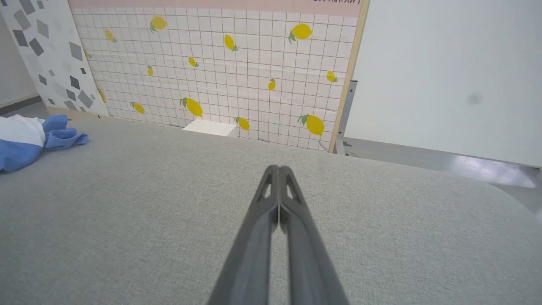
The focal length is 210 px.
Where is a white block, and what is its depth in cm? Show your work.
Pixel: (226, 128)
Edge pixels: (188, 124), (237, 131)
Size in pixels = √((237 - 188)² + (131 - 124)²) = 49 px
Actual size ≈ 24.3 cm
Distance = focal length · actual size / size in pixels = 210 · 24.3 / 49 = 104.1 cm
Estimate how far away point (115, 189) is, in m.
0.304
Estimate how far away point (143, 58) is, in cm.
95.9
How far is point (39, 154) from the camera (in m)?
0.379
